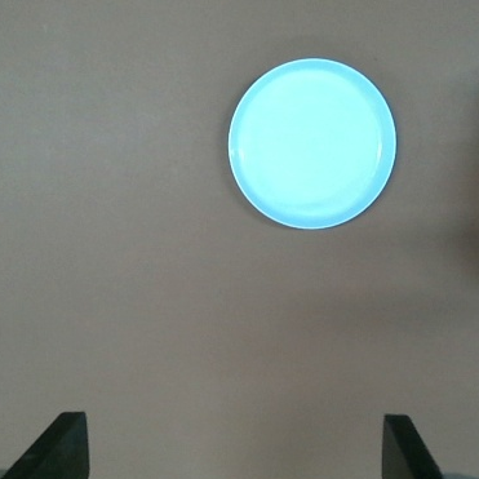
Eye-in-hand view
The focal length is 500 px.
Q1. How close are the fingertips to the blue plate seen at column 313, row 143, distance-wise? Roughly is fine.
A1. 45 centimetres, roughly.

